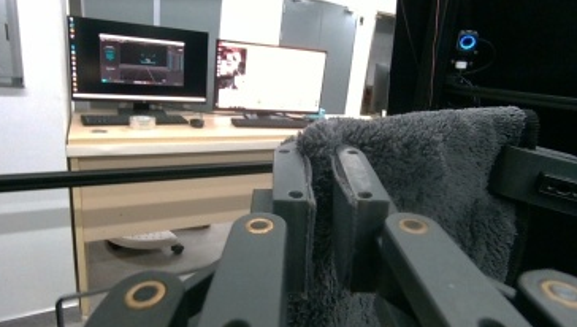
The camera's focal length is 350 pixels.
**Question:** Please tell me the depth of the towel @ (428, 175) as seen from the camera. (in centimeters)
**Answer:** roughly 14.3 cm

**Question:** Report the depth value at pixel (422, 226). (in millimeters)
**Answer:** roughly 72 mm

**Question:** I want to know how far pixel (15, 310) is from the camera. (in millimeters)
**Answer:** roughly 1226 mm

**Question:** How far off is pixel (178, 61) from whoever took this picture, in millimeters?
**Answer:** roughly 1646 mm

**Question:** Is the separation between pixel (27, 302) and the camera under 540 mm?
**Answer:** no

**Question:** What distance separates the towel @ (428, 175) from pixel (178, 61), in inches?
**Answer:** roughly 66.6 in

